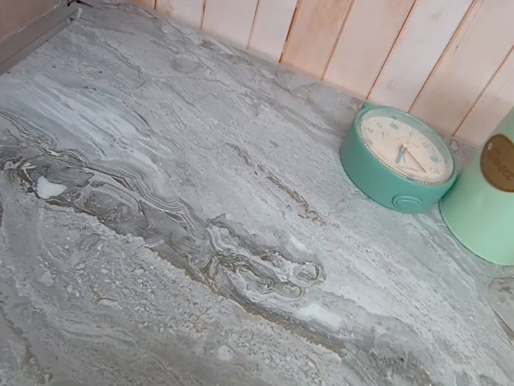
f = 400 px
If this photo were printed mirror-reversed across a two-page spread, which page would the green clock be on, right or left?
left
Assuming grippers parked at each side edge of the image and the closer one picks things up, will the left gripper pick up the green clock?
no
